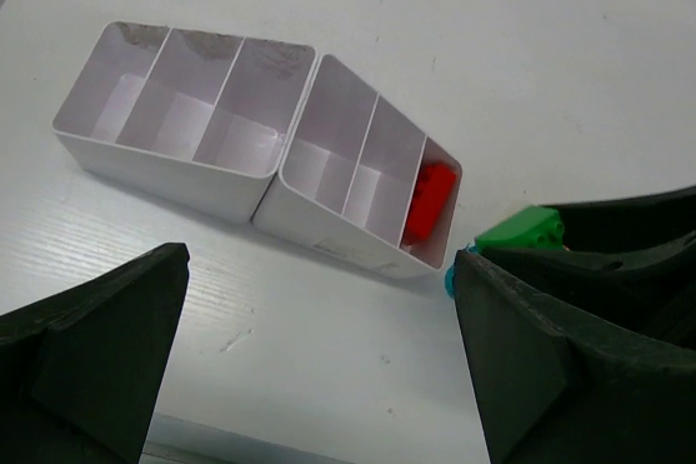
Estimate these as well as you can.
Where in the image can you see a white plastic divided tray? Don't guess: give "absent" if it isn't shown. (x=189, y=165)
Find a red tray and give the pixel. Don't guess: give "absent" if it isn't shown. absent
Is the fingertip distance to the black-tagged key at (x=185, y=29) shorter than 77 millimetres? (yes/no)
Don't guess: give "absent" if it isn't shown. absent
